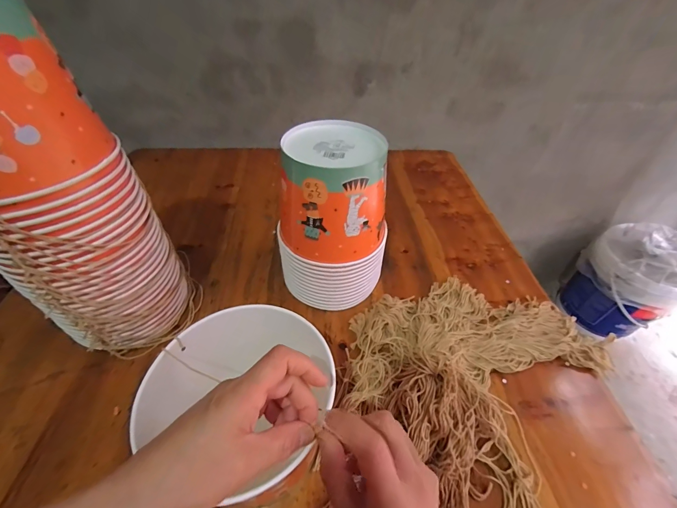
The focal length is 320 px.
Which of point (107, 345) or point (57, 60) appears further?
point (107, 345)

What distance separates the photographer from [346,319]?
48.4 centimetres

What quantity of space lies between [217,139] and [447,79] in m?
0.617

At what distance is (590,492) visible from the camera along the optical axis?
33.7cm

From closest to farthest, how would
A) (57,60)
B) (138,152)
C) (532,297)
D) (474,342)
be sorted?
(57,60)
(474,342)
(532,297)
(138,152)

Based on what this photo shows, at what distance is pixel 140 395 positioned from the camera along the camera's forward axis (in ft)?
0.879

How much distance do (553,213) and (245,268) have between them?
1129 mm

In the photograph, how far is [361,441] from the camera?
0.648 ft

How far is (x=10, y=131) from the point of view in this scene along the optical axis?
263 mm

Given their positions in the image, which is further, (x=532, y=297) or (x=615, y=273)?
(x=615, y=273)

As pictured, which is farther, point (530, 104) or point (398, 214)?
point (530, 104)

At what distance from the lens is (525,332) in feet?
1.474

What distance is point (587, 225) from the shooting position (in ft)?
3.950

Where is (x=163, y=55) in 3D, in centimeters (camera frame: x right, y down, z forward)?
(-40.8, -46.1, 75.1)

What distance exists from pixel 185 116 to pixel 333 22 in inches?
16.79

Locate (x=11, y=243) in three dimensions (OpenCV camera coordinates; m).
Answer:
(-0.303, -0.010, 0.299)

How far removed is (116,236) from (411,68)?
0.753 metres

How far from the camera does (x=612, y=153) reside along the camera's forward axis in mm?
1000

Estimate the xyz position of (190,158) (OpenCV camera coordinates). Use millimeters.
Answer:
(-366, -236, 799)

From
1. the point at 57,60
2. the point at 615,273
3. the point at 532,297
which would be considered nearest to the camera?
the point at 57,60

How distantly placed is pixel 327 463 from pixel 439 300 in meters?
0.316

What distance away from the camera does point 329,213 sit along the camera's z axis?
38.3 cm

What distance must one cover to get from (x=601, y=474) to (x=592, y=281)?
101.2cm
